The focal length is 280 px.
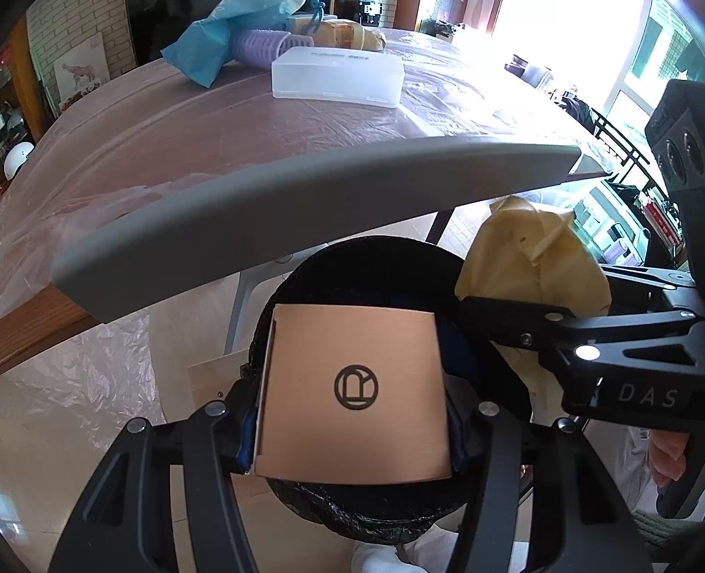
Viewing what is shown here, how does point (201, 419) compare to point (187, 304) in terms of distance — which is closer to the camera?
point (201, 419)

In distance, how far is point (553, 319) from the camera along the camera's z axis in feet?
0.261

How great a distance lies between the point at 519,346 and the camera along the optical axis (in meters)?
0.092

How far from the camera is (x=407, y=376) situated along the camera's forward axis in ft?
0.270

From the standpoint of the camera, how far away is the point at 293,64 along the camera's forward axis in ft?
0.406

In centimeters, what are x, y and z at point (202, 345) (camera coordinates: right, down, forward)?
(-47.8, 18.8, 79.6)

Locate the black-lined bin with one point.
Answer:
(381,511)

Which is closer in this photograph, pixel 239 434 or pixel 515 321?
pixel 239 434

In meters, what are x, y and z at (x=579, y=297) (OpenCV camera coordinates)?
(0.093, 0.004, 0.088)

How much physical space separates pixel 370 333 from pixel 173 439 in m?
0.071

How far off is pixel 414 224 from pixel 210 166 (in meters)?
1.143

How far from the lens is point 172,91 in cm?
16.2

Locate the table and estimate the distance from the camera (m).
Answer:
(215, 139), 0.117 m

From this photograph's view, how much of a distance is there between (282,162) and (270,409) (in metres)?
0.073

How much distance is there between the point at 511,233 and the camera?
0.101m

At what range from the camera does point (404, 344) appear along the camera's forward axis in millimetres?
88

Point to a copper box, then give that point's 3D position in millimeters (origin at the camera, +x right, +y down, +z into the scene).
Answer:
(353, 396), at (0, 32, 78)

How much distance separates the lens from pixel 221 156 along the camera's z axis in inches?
4.30

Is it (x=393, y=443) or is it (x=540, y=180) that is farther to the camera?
(x=540, y=180)
